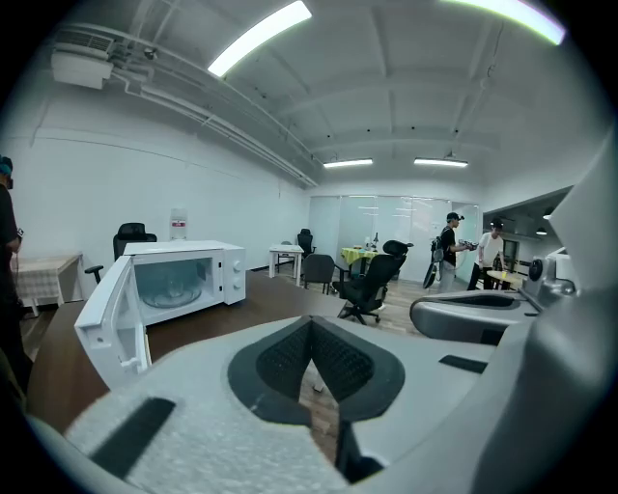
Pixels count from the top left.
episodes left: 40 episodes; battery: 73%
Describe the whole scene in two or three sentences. A wide-angle view shows a large white room with tube lights on the ceiling, where a white microwave with its door open sits on a dark brown table. Grey gripper parts with black pads fill the foreground. Further back are black office chairs, small tables and a few people standing.
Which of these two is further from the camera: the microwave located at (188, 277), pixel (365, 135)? pixel (365, 135)
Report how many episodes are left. 40 episodes
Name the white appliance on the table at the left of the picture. A microwave
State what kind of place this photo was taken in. An indoor room like an office or workshop
